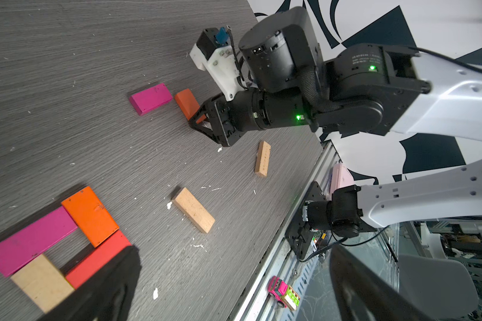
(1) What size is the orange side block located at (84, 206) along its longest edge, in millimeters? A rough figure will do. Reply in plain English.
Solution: I'd put the orange side block located at (84, 206) at 59 millimetres.
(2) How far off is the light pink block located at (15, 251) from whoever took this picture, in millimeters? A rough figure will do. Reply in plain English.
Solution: Estimated at 185 millimetres.
